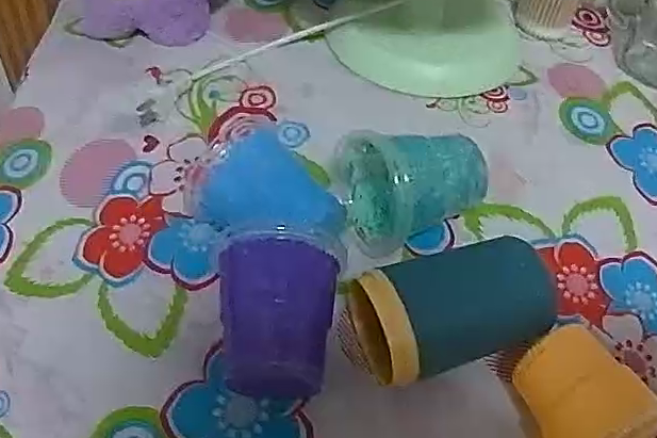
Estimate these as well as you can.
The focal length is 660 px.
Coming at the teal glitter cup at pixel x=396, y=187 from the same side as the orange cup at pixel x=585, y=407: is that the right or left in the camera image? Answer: Right
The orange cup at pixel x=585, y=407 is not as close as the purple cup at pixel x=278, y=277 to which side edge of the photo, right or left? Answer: Left
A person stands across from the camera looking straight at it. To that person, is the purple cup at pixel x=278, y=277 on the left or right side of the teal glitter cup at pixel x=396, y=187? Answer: Right
